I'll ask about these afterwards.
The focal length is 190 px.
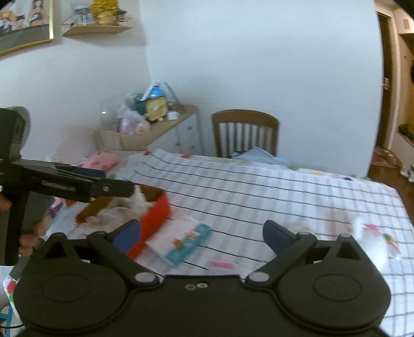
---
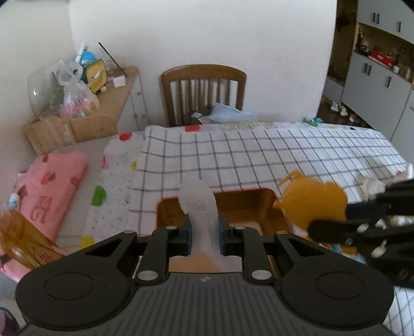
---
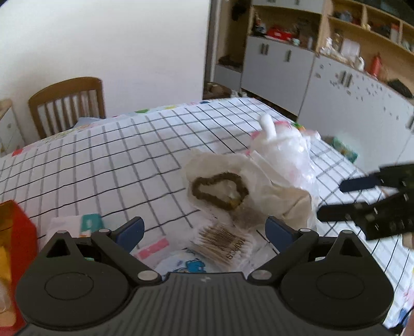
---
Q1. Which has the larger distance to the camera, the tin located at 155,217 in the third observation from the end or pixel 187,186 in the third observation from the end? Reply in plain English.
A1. I'd go with pixel 187,186 in the third observation from the end.

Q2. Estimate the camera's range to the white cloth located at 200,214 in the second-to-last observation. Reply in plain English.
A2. The depth is 13.6cm.

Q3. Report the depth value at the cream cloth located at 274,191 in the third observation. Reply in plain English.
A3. I'd estimate 26.5cm.

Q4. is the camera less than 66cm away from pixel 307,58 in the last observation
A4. nope

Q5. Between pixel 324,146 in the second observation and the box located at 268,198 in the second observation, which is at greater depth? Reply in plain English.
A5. Pixel 324,146 in the second observation sits farther back.

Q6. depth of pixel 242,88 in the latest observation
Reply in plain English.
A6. Around 255.7cm.

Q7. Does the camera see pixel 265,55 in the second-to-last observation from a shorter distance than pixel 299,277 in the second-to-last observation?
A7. nope

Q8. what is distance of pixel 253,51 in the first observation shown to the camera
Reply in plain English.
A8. I'd say 94.4cm.

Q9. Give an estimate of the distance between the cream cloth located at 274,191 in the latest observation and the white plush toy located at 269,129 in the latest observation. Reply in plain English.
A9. It's about 10.1cm.

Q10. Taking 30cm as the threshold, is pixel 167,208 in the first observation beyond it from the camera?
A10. yep

